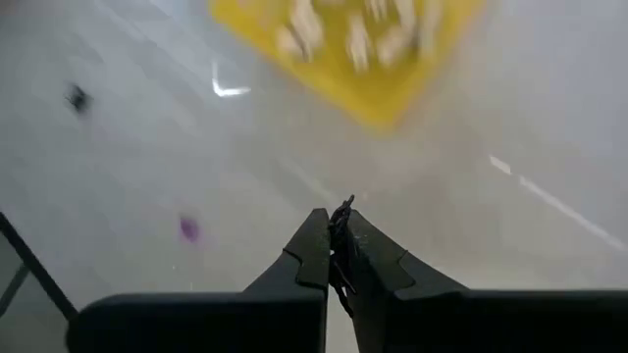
The camera is separated from the spot at pixel (x=124, y=99) by 309 mm.
Along the camera's viewing axis, the spot at pixel (x=624, y=188) is 183 mm out.
Of the spot at pixel (x=257, y=189) and the spot at pixel (x=32, y=67), the one nearer the lens is the spot at pixel (x=257, y=189).
The z-distance from the camera to the spot at pixel (x=161, y=20) is 299 mm.
The spot at pixel (x=15, y=291) has a depth from the camera of 347 mm.
The spot at pixel (x=612, y=107) sits 187 mm from the camera.
